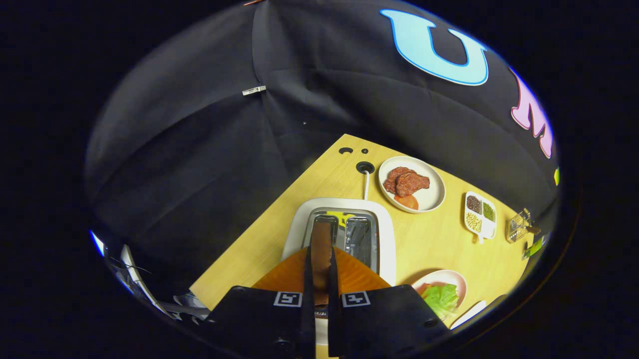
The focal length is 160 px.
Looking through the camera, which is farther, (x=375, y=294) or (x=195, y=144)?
(x=195, y=144)

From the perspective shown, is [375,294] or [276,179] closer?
[375,294]

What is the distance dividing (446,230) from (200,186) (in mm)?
851

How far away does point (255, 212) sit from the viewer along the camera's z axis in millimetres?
786

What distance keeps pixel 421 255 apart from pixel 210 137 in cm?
77.7

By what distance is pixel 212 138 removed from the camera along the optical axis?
0.498m

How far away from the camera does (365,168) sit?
0.460 m

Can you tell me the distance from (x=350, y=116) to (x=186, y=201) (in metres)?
0.755

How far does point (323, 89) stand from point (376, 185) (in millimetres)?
436

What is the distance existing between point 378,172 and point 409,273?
29.1 cm

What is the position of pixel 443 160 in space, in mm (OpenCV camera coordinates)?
(412, -100, 447)

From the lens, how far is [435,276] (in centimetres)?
22.3

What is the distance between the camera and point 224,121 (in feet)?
1.638

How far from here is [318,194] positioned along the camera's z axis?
40.6 centimetres

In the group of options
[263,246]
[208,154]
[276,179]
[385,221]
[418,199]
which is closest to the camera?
[385,221]

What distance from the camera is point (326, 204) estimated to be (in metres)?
0.197

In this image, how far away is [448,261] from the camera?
255 mm

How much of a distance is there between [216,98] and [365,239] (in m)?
0.664

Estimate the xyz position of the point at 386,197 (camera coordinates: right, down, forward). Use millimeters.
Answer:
(154, 32, 379)

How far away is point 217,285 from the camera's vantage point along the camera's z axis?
9.84 inches

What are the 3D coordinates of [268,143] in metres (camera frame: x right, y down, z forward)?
(-0.258, -0.230, 0.712)

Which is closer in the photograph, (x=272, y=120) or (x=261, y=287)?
(x=261, y=287)

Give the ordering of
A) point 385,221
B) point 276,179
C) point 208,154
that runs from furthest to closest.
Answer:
point 276,179 > point 208,154 > point 385,221
